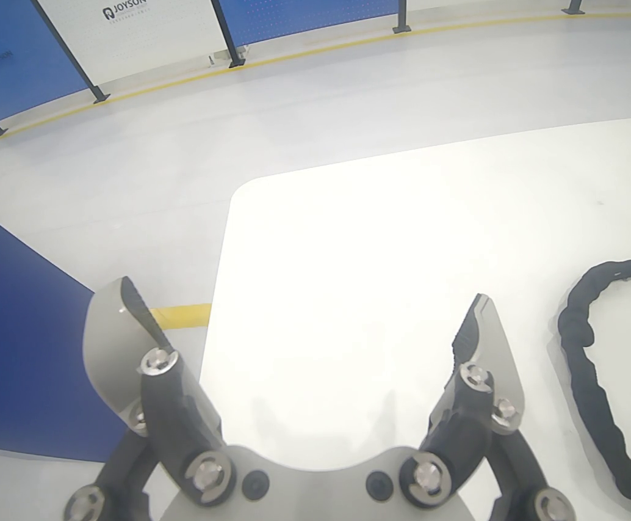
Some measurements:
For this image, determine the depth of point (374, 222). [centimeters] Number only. 41.0
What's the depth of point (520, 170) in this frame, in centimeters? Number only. 42.2
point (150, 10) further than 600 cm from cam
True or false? false
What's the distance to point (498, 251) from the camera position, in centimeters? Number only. 34.4
